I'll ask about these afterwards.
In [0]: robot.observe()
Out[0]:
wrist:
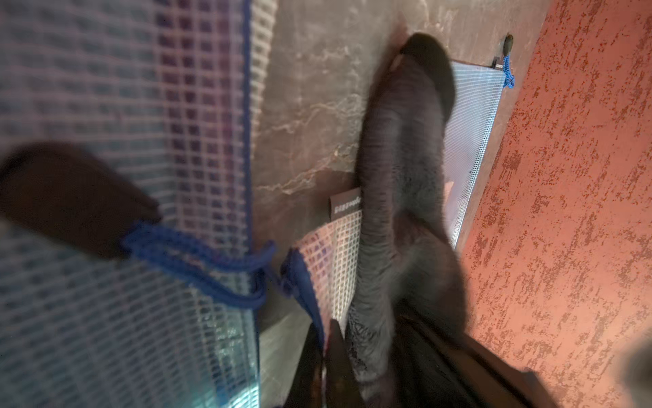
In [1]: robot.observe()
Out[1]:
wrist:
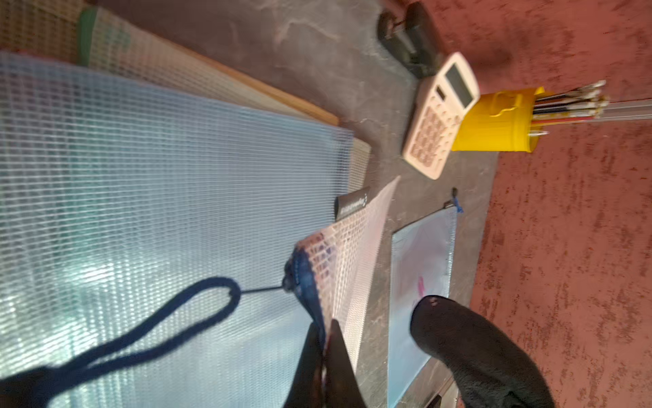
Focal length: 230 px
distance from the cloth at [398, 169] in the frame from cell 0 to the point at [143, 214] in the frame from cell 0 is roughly 10 cm
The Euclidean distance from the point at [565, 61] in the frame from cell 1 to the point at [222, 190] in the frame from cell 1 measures 56 cm.
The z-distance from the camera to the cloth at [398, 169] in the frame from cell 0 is 11 cm.
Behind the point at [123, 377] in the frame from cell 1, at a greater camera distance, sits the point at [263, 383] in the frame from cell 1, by 8 cm.
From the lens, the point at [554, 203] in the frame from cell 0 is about 50 cm away.
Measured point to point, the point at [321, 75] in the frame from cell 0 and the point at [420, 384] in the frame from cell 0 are 17 cm apart.
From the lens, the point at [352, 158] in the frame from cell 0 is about 10 cm away.
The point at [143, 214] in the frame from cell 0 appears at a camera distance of 5 cm.
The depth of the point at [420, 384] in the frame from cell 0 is 14 cm.
